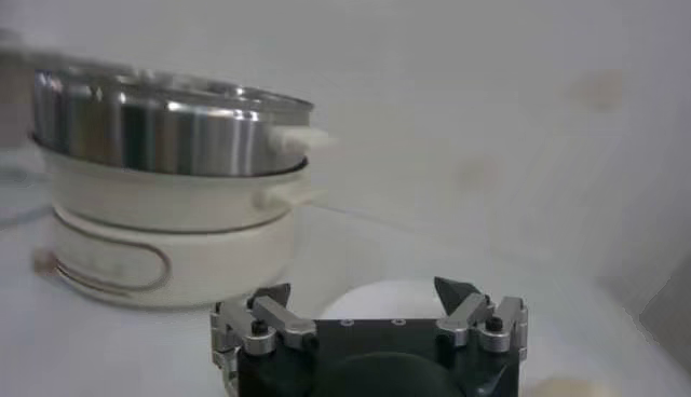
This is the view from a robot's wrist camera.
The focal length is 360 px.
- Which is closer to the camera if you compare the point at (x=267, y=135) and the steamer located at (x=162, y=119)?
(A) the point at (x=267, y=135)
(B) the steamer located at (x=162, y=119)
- B
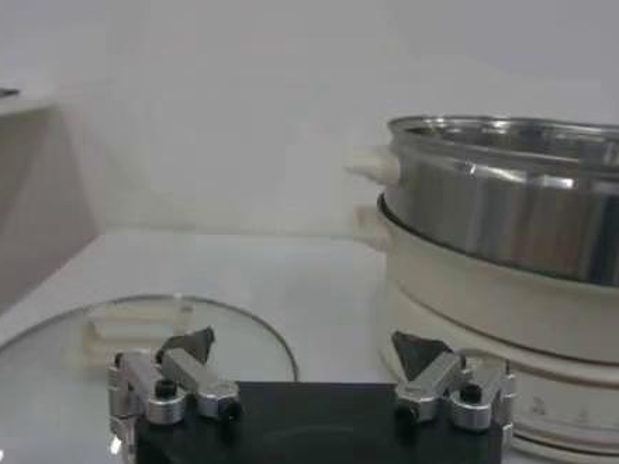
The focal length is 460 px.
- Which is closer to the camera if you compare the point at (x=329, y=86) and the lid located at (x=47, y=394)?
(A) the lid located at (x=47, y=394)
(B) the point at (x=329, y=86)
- A
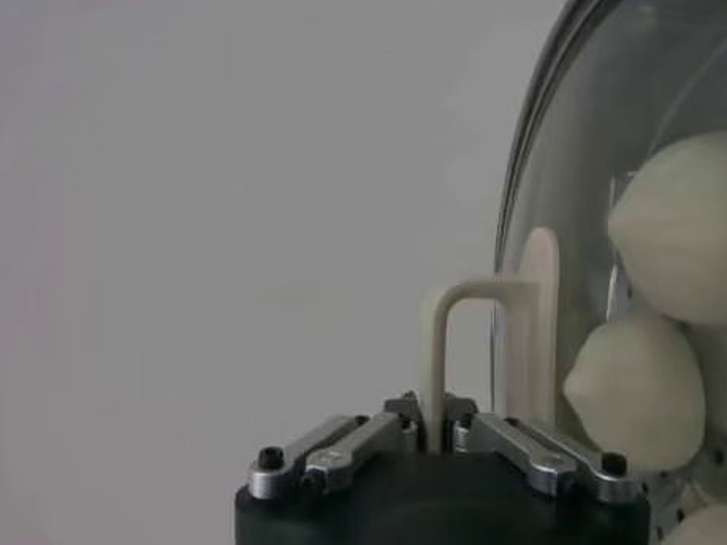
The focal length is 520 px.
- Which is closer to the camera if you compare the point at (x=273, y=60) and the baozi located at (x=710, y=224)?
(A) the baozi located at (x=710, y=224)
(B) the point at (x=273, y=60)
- A
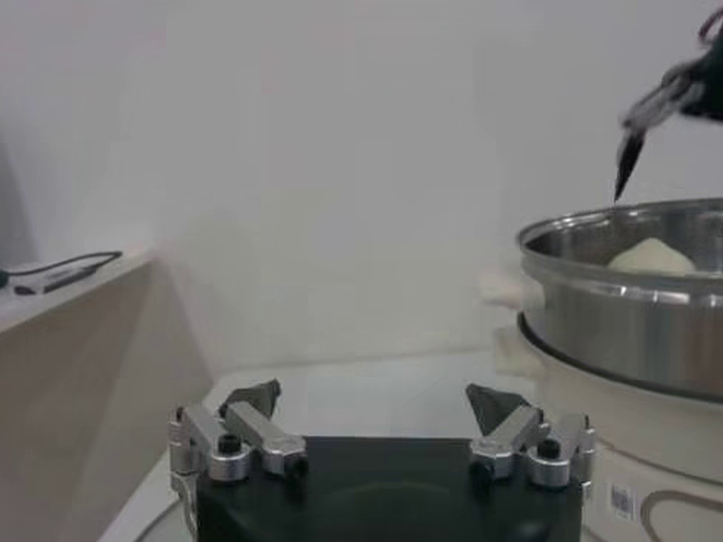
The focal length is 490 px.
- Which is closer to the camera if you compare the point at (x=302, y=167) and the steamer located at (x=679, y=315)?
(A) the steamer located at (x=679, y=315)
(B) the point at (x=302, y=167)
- A
